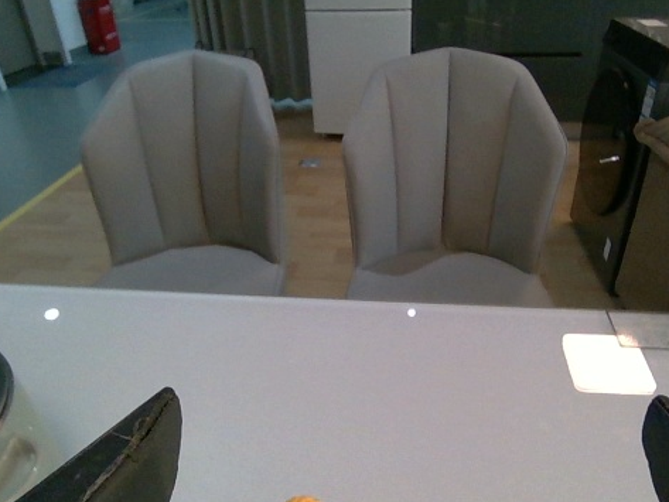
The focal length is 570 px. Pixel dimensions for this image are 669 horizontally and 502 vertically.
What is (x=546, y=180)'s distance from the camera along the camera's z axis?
1129 millimetres

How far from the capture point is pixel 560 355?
2.129ft

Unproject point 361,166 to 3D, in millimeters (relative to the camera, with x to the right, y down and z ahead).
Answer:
(58, -178, 1207)

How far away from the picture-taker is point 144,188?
1388 millimetres

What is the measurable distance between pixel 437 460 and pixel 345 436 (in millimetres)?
95

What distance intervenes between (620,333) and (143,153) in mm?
1095

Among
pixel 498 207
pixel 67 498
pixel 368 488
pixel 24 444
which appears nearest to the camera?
pixel 67 498

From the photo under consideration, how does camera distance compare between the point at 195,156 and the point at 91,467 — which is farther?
the point at 195,156

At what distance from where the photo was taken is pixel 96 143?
1301mm

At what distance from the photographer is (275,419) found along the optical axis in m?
0.58

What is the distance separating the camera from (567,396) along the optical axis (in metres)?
0.59

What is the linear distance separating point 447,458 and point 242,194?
0.96 meters

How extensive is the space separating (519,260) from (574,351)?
2.053ft

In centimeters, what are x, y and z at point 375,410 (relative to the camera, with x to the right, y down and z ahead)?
(4.4, 17.0, 58.9)

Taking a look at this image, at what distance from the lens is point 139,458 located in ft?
0.27

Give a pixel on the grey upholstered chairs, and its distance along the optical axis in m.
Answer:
(188, 153), 1.352 m

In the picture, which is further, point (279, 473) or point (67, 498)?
point (279, 473)

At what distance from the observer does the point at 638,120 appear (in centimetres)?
176.2
